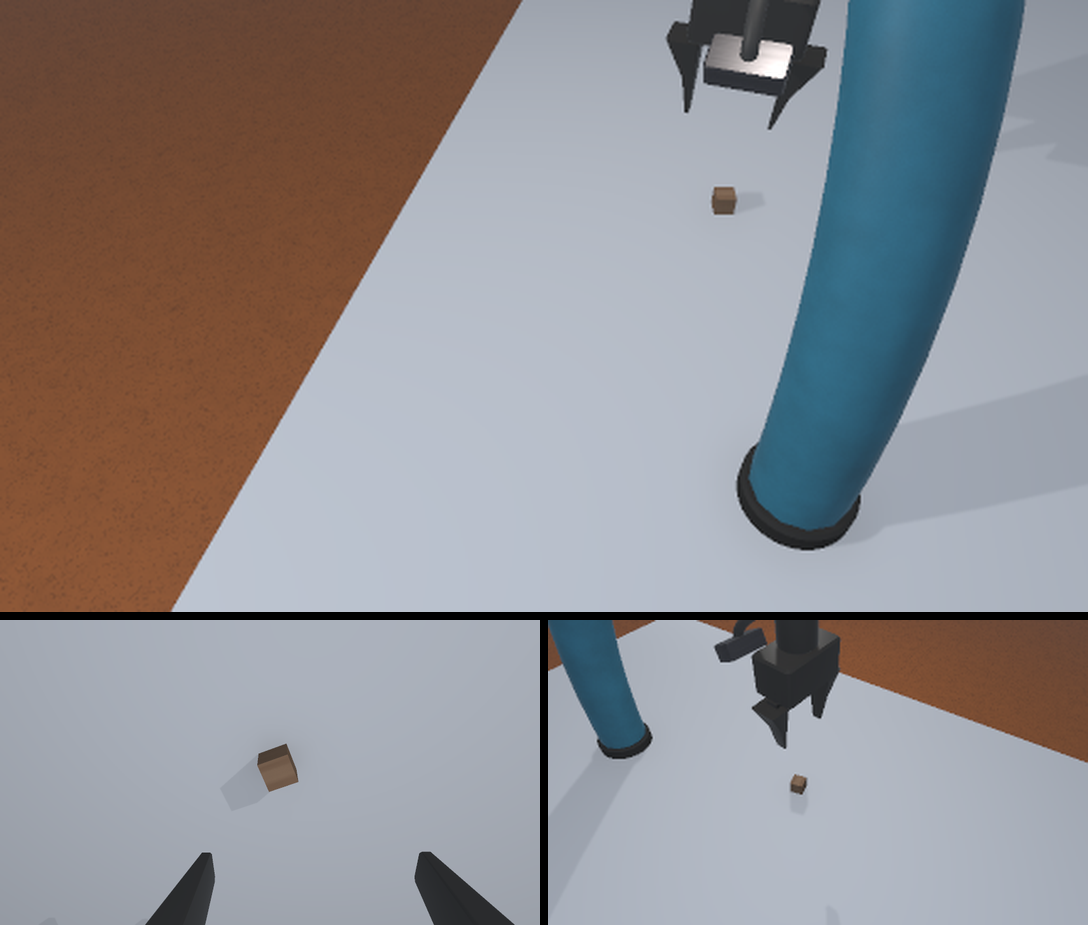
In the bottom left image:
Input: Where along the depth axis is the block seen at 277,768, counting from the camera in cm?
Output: 21.0 cm or so.
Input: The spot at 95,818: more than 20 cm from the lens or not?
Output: Yes.
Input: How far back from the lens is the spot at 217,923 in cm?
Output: I'd estimate 30.2 cm.
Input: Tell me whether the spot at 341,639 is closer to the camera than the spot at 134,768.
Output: Yes.
